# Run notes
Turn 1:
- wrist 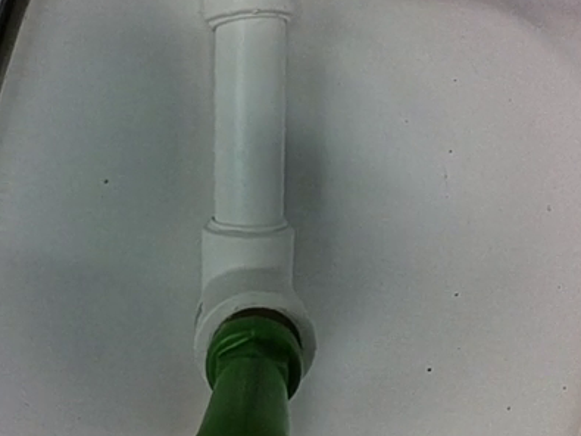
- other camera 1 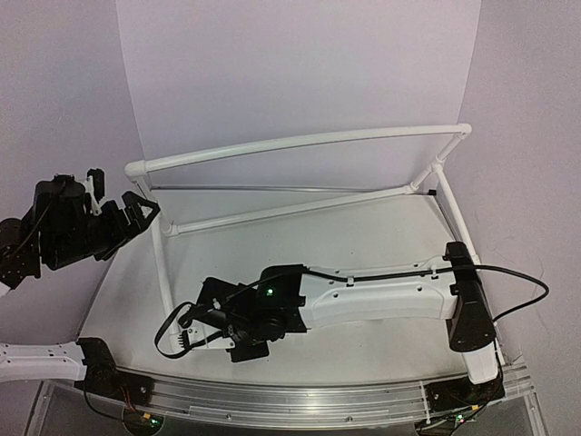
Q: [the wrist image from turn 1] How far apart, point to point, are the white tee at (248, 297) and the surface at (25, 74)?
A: approx. 10.5 centimeters
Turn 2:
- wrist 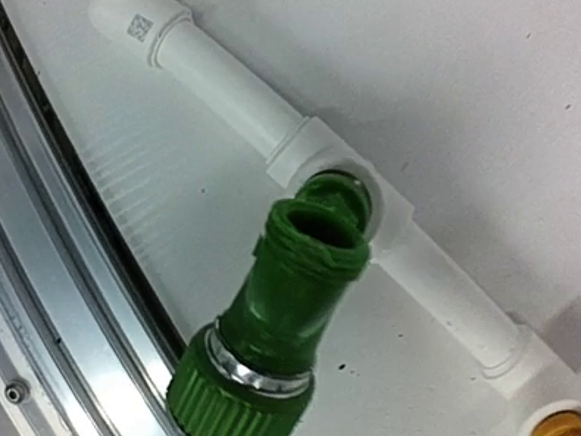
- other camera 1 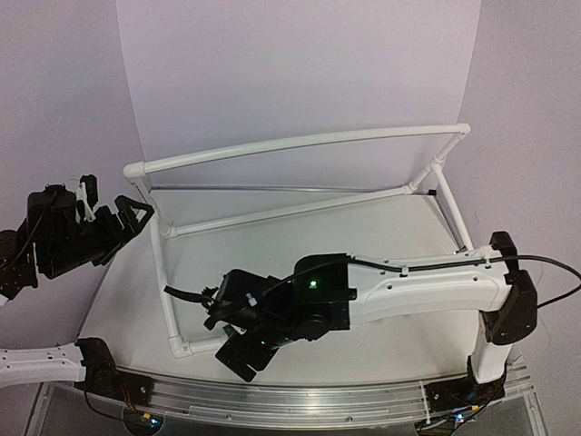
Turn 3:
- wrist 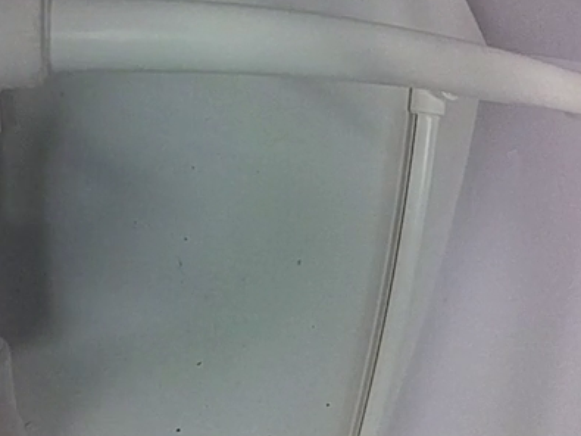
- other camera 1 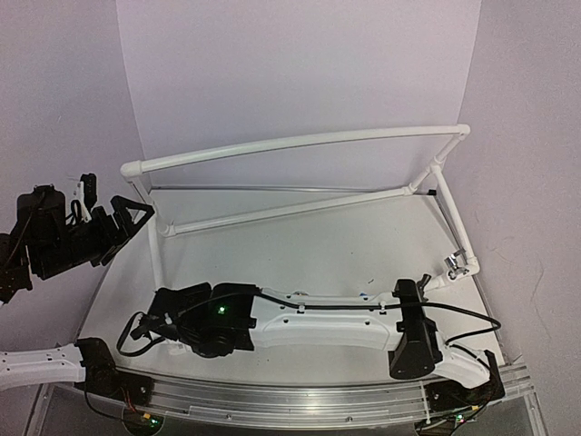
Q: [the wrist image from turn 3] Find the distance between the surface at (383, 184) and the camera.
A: approx. 45.1 centimeters
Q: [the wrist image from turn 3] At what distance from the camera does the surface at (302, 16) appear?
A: approx. 17.0 centimeters
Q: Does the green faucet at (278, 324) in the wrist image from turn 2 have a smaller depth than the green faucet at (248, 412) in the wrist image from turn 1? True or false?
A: false
